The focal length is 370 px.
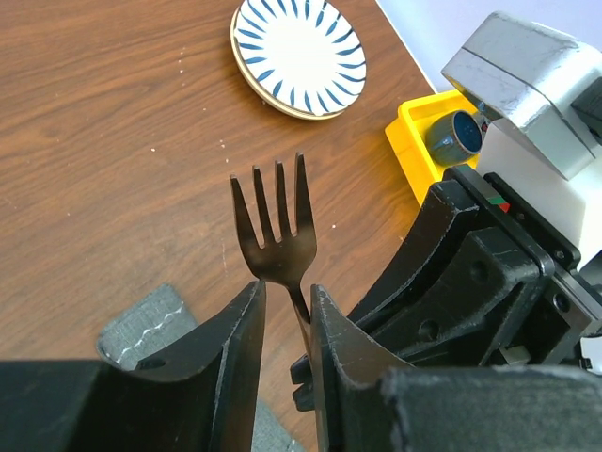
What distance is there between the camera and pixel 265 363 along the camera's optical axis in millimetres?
414

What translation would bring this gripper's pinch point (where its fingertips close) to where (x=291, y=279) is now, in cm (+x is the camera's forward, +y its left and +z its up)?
(2.5, -0.1, 0.1)

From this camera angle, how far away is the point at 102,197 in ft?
1.233

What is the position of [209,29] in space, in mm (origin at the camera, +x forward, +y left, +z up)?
(487, 131, 267)

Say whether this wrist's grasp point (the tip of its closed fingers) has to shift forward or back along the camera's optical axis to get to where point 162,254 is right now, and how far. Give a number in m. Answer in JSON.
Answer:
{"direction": "forward", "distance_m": 0.242}

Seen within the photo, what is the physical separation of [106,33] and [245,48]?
161 millimetres

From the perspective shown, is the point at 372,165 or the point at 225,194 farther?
the point at 372,165

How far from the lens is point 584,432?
0.099 ft

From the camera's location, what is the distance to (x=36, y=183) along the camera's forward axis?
0.351 metres

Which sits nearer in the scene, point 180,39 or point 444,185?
point 444,185

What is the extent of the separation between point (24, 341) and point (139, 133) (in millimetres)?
233

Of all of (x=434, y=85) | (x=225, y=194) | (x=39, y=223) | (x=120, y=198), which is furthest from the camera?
(x=434, y=85)

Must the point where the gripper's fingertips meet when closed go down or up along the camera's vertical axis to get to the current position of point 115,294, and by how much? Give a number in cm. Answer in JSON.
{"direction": "down", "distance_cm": 4.0}

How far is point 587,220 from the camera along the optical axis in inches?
4.48

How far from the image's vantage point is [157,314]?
0.338 meters

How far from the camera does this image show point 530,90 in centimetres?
9.5

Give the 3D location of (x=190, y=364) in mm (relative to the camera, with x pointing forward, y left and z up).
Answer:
(68, 22, -25)

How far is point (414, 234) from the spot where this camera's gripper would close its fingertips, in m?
0.060

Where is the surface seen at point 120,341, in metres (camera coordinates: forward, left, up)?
(0.321, 0.164, -0.099)

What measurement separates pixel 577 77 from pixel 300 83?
458 mm

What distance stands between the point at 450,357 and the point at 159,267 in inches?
12.40

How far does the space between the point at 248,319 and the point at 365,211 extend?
445 millimetres

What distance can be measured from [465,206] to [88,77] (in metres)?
0.427

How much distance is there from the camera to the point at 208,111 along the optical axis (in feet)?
1.501

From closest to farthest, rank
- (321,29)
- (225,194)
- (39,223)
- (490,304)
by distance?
(490,304), (39,223), (225,194), (321,29)

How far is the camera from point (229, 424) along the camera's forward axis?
0.084 metres

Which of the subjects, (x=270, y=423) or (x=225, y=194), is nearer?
(x=270, y=423)
